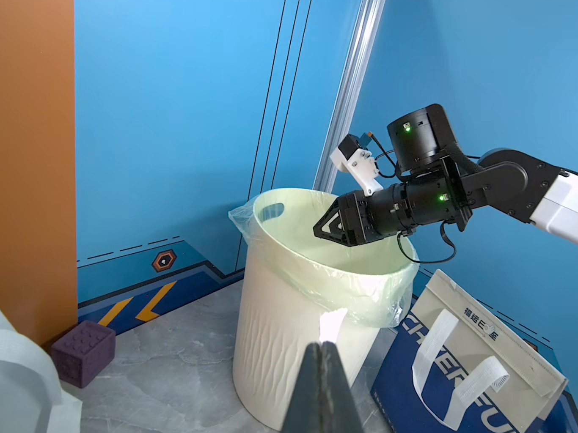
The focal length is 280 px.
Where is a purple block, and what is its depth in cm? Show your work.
Location: (82, 353)
Edge pixels: (66, 334), (101, 369)
Span in the image = √((101 − 66)² + (369 − 334)²) = 49 px
Physical span ≈ 7.4 cm
Depth = focal length × physical span / span in the image = 280 × 7.4 / 49 = 42.3 cm
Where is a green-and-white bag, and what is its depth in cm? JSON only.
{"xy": [0, 408], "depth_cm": 22.6}
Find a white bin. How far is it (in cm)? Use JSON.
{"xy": [307, 276], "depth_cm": 33.7}
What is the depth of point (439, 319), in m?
0.444
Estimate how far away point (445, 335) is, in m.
0.429
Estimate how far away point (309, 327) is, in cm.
36.6
